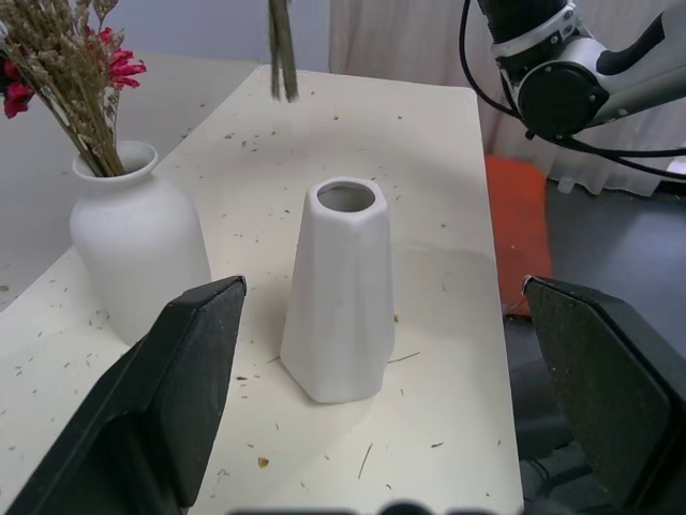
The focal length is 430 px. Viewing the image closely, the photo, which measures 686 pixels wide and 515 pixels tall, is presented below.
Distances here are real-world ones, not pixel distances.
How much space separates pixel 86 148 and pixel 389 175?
12.94 inches

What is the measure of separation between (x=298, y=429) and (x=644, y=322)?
229 mm

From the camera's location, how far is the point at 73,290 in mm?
338

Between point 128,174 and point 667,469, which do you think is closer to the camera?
point 667,469

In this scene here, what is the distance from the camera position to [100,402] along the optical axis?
2.39 inches

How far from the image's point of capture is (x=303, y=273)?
22.4 centimetres

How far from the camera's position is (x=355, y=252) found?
0.207 meters

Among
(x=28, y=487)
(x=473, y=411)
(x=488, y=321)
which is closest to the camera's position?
(x=28, y=487)

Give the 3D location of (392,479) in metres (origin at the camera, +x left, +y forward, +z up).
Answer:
(-0.029, 0.244, -0.128)

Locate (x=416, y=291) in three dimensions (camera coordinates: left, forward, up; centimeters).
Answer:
(-6.1, 35.6, -2.7)

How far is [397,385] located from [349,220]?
14.2 centimetres

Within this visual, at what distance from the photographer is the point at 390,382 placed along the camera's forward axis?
290 millimetres

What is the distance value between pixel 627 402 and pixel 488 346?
0.262m

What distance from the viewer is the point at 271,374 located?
289mm

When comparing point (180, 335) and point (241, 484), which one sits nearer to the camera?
point (180, 335)

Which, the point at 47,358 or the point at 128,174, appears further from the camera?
the point at 47,358

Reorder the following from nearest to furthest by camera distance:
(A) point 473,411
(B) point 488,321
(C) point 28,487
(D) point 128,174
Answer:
(C) point 28,487
(D) point 128,174
(A) point 473,411
(B) point 488,321

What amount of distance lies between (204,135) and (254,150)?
0.258 ft

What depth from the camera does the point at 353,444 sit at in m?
0.258

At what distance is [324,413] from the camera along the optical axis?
27.1 centimetres

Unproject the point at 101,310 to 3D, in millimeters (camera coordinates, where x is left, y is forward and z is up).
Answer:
(187, 324, -39)

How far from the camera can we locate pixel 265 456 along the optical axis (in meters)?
0.251

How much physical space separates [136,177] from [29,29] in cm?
7.9
